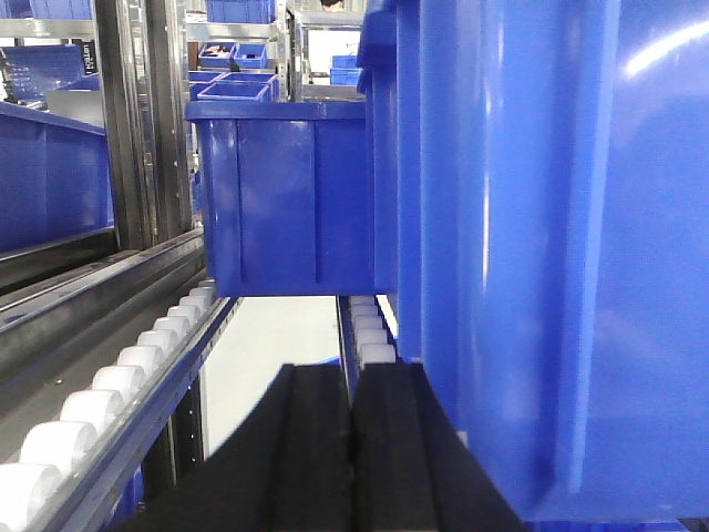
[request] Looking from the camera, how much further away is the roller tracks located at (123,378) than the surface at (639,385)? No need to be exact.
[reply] Roughly 8 inches.
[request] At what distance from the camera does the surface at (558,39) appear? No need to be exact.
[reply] The camera is 5 inches from the surface at (558,39).
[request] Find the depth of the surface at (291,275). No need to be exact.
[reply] Roughly 21 inches.
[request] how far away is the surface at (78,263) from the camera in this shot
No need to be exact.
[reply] 29 inches, roughly.
